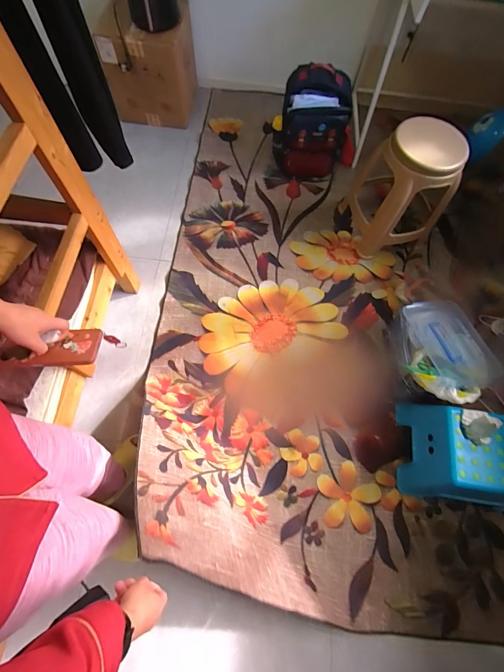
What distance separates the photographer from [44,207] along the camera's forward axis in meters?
0.985

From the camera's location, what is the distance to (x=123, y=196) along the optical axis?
155.6 cm

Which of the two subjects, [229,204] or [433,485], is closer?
[433,485]

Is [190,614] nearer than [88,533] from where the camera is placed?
No

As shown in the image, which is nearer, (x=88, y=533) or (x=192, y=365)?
(x=88, y=533)

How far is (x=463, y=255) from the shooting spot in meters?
1.485

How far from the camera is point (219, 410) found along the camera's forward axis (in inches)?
46.93

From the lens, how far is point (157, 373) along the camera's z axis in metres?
1.243

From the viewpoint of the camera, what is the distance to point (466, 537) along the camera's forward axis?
1.089 m

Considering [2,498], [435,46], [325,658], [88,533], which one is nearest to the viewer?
[2,498]

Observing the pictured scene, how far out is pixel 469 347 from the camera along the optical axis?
1098 mm

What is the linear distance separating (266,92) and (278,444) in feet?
6.065

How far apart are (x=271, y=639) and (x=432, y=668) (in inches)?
19.18

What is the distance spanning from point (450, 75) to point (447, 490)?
1791 millimetres

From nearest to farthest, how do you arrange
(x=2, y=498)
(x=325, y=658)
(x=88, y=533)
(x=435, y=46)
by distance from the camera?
(x=2, y=498), (x=88, y=533), (x=325, y=658), (x=435, y=46)

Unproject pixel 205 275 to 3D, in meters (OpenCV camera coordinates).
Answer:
(-0.207, -0.265, 1.397)

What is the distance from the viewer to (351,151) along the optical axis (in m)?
1.614

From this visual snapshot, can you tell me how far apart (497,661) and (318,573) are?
591mm

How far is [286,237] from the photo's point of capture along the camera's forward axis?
1482mm

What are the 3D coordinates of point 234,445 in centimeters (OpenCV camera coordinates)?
(-6.4, 39.9, 114.9)

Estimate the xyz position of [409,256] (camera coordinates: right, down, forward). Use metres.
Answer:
(0.731, -0.370, 1.462)

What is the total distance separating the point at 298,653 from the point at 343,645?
141mm

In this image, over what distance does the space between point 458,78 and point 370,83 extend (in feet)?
1.319
